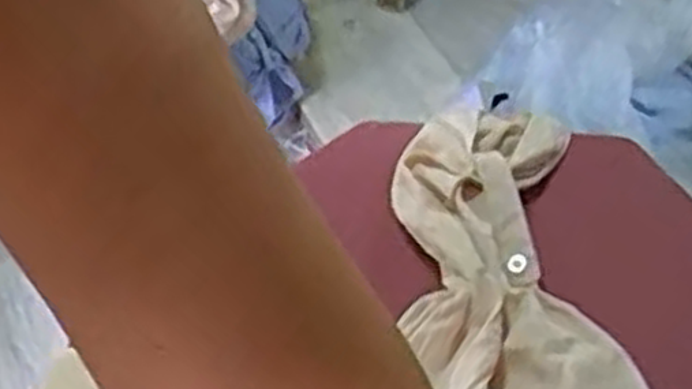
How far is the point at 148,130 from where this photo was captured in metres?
0.233

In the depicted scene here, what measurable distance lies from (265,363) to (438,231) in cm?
33.1

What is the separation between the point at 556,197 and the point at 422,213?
95 millimetres

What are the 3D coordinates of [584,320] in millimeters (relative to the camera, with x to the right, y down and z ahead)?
(131, 68, 554)

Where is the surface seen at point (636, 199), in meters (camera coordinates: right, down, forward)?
(0.178, 0.003, 0.613)

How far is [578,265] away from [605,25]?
819mm

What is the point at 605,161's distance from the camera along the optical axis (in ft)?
2.065

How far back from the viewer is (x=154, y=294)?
0.784 ft

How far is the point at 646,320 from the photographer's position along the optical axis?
57.2 centimetres

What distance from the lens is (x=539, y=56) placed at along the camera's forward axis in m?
1.405

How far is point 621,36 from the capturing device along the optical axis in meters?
1.330

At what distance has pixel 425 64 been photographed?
181.7 centimetres

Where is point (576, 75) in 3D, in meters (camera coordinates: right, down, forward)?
(0.313, -0.163, 1.344)

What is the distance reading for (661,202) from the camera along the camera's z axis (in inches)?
23.98

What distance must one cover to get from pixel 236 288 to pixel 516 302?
1.093 feet

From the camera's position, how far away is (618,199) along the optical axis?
615 mm
